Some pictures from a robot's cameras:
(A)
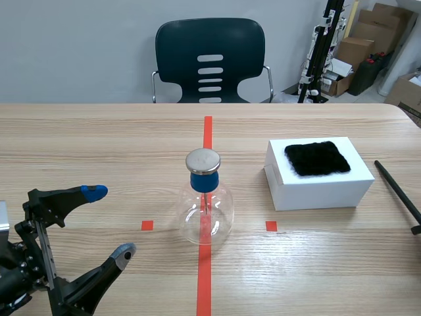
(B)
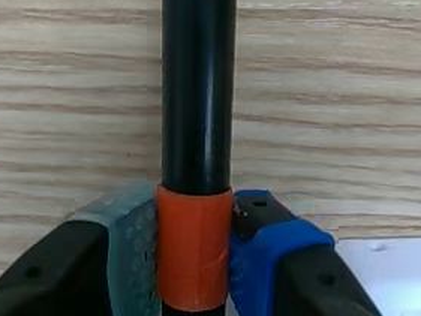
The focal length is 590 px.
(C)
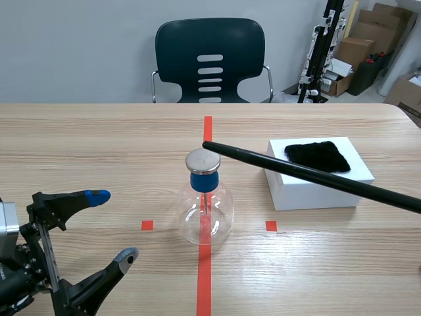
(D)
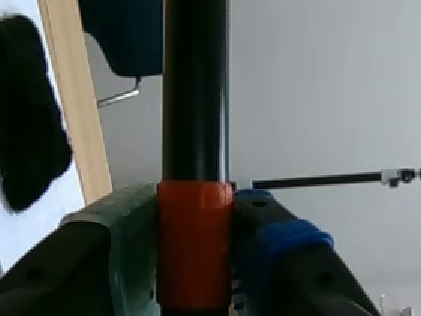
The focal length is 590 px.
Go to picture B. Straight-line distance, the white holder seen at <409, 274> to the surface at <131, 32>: 7.6cm.
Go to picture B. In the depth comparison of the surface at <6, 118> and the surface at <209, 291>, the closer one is the surface at <209, 291>.
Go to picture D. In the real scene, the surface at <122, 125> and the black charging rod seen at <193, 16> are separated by 173.9cm, point to point.
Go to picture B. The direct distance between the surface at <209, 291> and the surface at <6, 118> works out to 5.9cm.
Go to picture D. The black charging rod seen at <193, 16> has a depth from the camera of 11.3cm.
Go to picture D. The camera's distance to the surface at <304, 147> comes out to 194.0cm.
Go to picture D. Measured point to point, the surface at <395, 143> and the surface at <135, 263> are 191.0cm apart.
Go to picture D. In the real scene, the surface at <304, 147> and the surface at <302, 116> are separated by 14.1cm, point to point.
